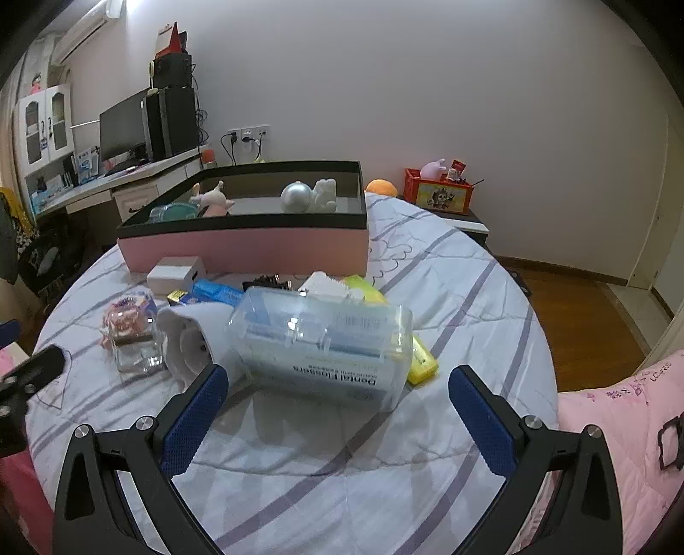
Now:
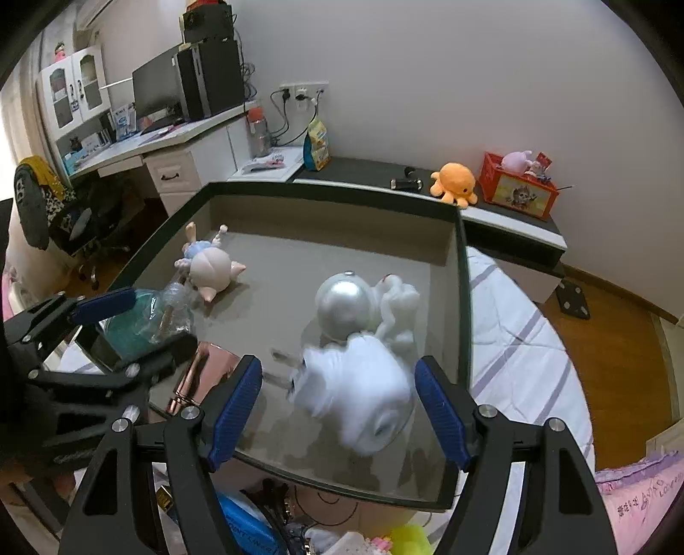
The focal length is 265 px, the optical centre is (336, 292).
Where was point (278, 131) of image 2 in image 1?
hidden
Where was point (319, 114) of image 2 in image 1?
[262, 153]
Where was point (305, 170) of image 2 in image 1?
hidden
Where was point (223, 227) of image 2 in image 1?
[220, 182]
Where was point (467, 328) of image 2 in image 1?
[361, 186]
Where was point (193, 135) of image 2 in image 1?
[159, 170]
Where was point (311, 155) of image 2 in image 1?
hidden
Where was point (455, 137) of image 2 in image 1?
[378, 160]
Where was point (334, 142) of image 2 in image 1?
hidden
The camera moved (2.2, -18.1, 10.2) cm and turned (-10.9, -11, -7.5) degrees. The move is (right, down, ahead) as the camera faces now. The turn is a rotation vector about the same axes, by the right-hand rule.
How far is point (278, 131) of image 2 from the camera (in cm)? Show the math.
Same point in image 1: hidden, so can't triangulate
Depth by eye ≈ 110.7 cm
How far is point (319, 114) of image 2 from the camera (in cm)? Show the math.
Same point in image 1: (262, 153)
Lens distortion: too large to triangulate
Depth by eye ≈ 101.2 cm
